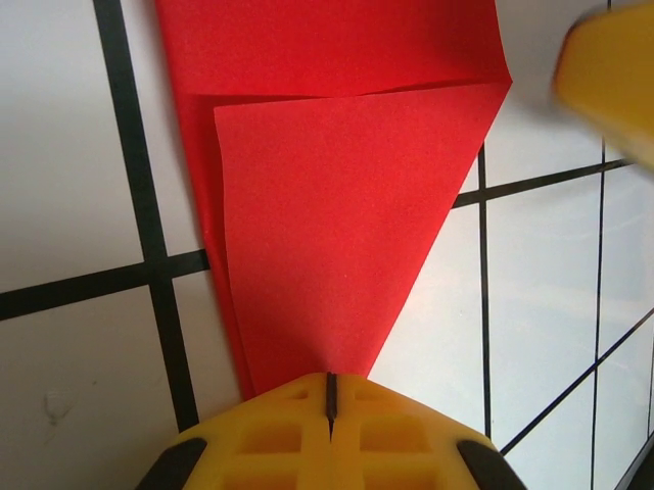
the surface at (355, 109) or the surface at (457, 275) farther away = surface at (457, 275)
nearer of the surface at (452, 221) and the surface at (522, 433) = surface at (452, 221)
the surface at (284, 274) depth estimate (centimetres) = 8.5
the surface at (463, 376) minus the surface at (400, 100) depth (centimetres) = 3.4
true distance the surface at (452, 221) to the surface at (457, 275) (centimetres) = 1.7
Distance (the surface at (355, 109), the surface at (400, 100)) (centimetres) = 1.5
